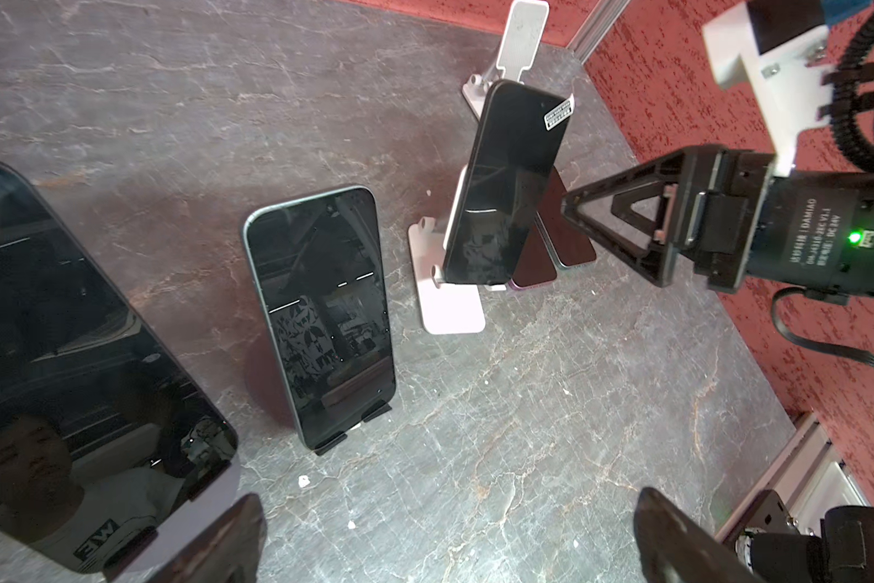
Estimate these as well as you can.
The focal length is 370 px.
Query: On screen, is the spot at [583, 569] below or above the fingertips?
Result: below
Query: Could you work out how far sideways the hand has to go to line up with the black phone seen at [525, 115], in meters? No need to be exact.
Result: right: 0.05
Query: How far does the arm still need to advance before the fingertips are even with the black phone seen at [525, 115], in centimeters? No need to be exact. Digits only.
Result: 23
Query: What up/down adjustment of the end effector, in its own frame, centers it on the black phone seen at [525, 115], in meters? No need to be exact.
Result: up: 0.08
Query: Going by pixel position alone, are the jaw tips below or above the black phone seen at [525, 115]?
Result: below
